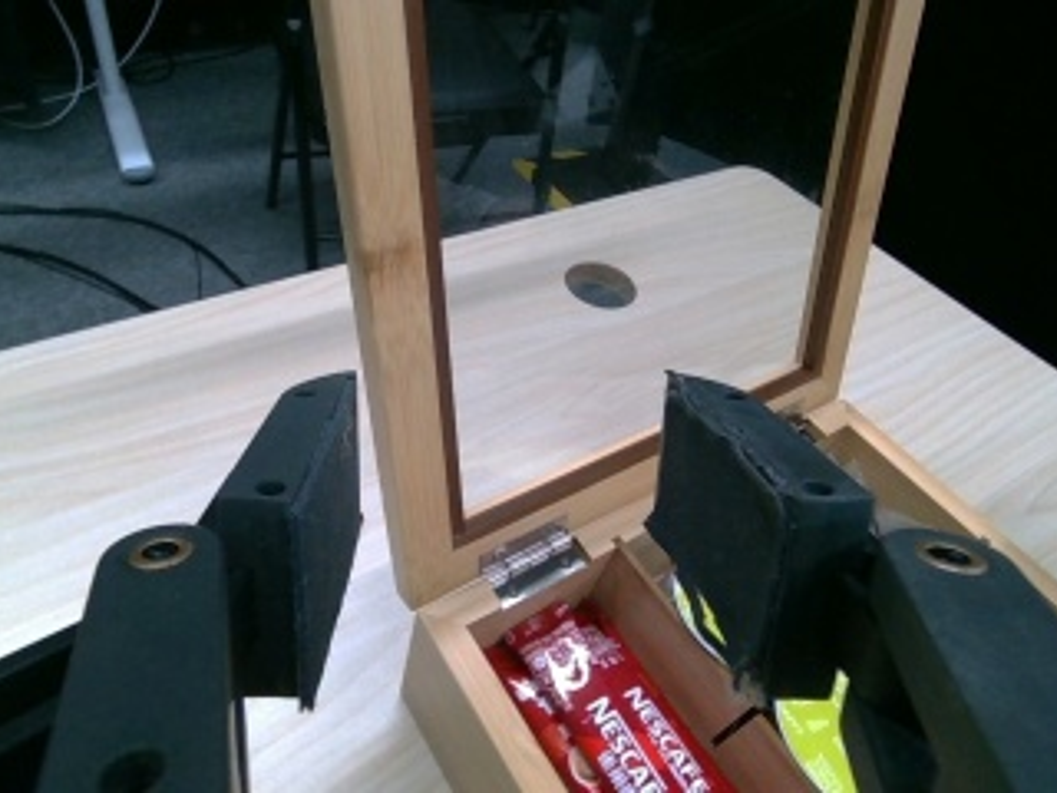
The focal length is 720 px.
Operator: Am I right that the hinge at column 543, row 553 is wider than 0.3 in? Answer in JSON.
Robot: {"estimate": true}
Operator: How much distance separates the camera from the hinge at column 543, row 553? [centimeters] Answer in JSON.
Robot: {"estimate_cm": 25.7}
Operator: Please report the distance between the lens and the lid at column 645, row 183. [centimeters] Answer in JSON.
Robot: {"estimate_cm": 23.4}
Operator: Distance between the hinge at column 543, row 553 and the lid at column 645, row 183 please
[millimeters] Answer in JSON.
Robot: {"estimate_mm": 132}
